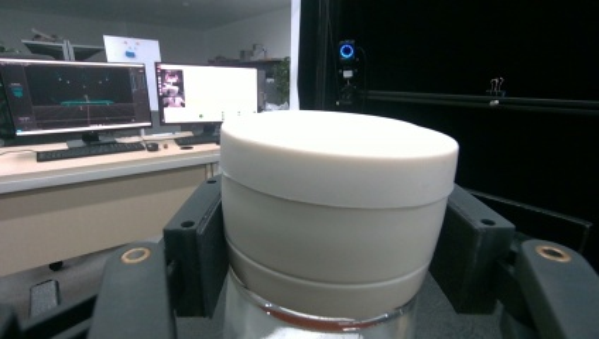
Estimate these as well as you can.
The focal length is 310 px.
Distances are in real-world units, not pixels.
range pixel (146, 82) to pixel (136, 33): 11.4 ft
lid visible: Yes
